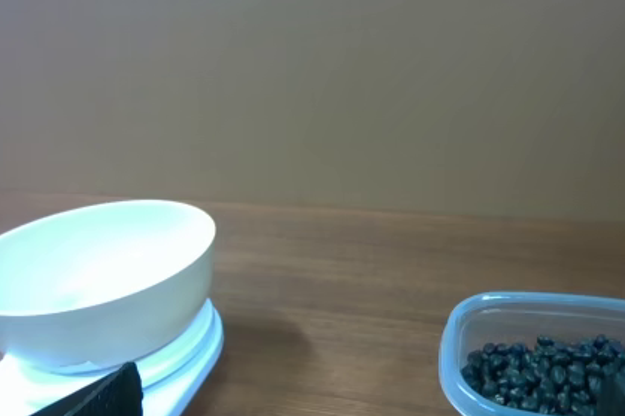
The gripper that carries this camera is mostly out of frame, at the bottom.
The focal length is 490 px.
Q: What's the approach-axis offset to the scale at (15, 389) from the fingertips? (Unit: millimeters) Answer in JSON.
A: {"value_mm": 174}
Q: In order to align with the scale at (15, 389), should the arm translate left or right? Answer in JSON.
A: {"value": "left"}
